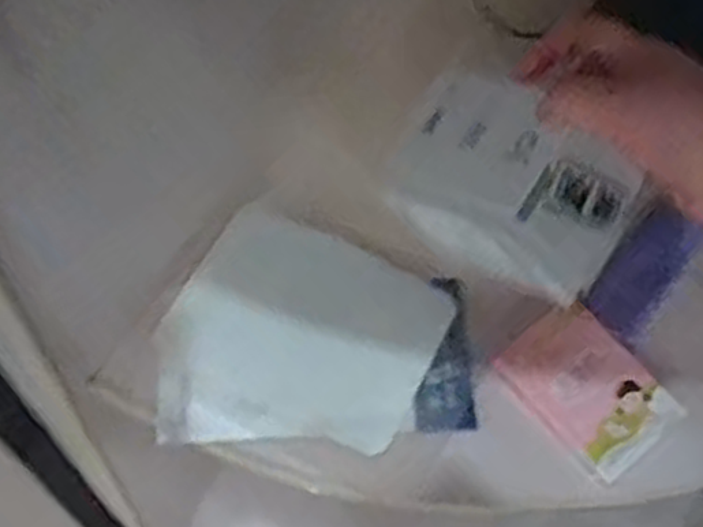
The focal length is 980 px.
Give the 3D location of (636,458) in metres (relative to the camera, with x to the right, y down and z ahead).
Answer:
(0.164, 0.112, 0.563)

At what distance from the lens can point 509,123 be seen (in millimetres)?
447

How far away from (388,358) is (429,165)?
0.488ft

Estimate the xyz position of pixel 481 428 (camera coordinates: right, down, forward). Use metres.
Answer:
(0.076, 0.096, 0.571)

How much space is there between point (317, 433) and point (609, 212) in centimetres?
21.2

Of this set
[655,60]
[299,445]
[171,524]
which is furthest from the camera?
[171,524]

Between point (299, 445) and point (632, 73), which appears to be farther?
point (299, 445)

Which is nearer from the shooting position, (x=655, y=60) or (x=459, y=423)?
(x=655, y=60)

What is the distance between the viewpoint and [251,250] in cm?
59.4

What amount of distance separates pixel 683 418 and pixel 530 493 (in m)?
0.104

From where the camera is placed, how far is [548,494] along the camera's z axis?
561mm

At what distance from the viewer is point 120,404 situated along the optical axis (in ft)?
1.905

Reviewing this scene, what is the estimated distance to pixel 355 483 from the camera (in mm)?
559

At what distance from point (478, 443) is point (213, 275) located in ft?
0.604

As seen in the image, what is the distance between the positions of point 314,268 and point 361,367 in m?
0.069

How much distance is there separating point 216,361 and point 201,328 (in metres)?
0.022

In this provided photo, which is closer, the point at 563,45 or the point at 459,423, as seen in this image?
the point at 563,45

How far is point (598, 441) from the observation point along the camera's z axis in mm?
568

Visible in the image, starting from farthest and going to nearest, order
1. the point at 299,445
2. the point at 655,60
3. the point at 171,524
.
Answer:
the point at 171,524 > the point at 299,445 > the point at 655,60

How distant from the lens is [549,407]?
579mm

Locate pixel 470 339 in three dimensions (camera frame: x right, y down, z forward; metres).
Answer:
(0.072, 0.046, 0.592)

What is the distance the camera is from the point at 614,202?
453mm

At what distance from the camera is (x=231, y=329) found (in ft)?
1.886
